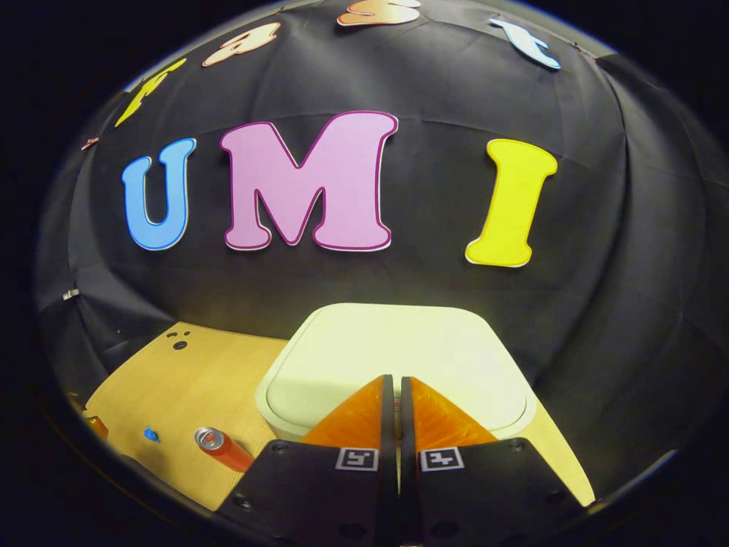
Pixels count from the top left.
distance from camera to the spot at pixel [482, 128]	33.6 centimetres
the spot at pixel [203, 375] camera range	46.8 centimetres
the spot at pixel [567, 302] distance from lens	47.5 centimetres
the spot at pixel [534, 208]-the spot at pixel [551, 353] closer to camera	The spot at pixel [534, 208]
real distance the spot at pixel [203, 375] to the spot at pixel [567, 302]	97.4 centimetres
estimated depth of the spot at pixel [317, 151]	38.5 centimetres
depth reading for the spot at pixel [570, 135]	29.6 centimetres
